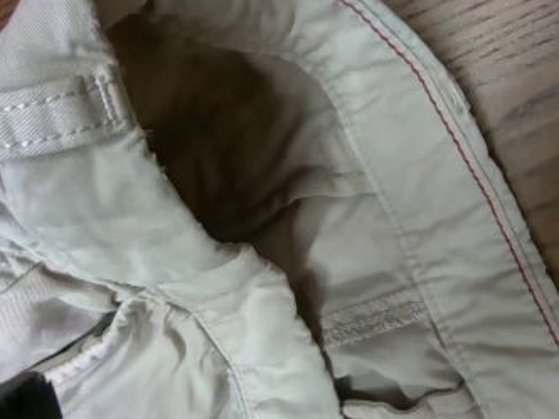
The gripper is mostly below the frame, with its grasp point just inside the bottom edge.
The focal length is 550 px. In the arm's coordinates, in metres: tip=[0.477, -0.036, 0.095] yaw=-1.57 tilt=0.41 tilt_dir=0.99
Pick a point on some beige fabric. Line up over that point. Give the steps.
Beige fabric: pixel (325, 281)
Going straight down, the gripper lands at: (404, 262)
Gap right in the image: about -0.024 m
Gap up in the image: about -0.008 m
Image right, in the arm's axes = (cos(yaw), sin(yaw)) = (cos(-1.57), sin(-1.57)) = (0.001, -1.000)
Image up, in the arm's axes = (-sin(yaw), cos(yaw)) = (1.000, 0.001)
Move = gap right * image right + gap up * image up = -0.024 * (0.001, -1.000) + (-0.008) * (1.000, 0.001) = (-0.008, 0.024) m
New position = tip + move = (0.477, -0.036) + (-0.008, 0.024) = (0.469, -0.012) m
Length of the move = sqrt((-0.008)^2 + 0.024^2) = 0.025 m
Already lined up (within 0.02 m)? 0.025 >= 0.02, so no
